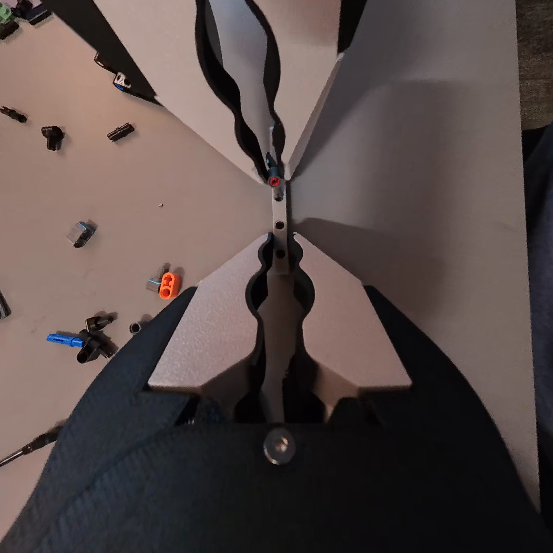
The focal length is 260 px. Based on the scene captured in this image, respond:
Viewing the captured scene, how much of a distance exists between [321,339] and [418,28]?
0.638 ft

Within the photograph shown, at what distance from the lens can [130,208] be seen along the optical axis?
0.17m

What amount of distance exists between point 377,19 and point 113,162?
0.614 ft

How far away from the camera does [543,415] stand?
164 mm

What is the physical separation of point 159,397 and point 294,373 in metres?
0.10

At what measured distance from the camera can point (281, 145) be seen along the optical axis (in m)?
0.11

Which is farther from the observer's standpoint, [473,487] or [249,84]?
[249,84]

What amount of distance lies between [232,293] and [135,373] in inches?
1.44

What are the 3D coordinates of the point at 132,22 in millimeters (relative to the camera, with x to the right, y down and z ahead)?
(-38, -66, 66)

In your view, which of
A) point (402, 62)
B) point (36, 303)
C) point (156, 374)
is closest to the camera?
point (156, 374)

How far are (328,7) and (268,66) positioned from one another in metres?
0.03

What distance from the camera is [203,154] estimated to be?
16.2 centimetres

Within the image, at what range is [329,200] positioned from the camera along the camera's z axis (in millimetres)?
151

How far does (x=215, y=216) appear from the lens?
16.0 cm

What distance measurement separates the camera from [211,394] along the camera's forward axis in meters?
0.07

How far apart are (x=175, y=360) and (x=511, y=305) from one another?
164 millimetres

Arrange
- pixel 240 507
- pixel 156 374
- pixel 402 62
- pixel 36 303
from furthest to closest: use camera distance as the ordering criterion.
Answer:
pixel 36 303 > pixel 402 62 > pixel 156 374 > pixel 240 507

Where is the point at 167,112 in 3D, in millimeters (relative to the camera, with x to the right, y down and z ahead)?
(-70, -106, 166)

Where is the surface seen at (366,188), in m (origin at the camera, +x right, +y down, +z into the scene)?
(0.053, -0.051, 0.149)

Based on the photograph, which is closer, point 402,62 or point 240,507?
point 240,507

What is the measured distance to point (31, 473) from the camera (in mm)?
168

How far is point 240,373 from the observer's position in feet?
0.23

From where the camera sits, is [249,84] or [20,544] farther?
[249,84]
